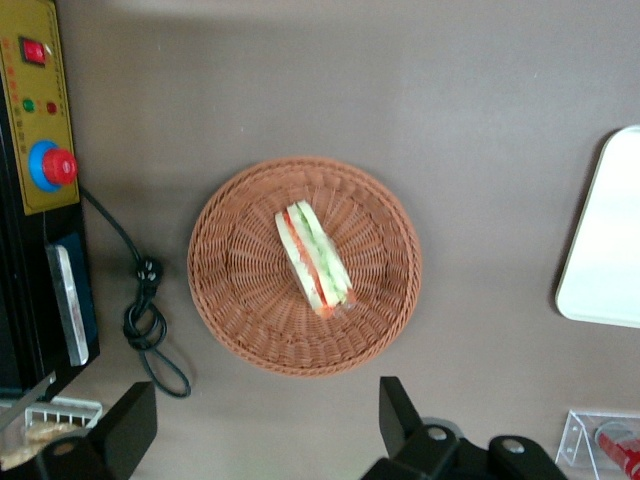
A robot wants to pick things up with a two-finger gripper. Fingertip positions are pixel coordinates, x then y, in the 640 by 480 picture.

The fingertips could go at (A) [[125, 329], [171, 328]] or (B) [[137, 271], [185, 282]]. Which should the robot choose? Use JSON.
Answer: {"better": "A", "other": "off_balance"}

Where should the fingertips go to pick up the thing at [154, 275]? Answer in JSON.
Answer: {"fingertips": [[121, 297], [167, 301]]}

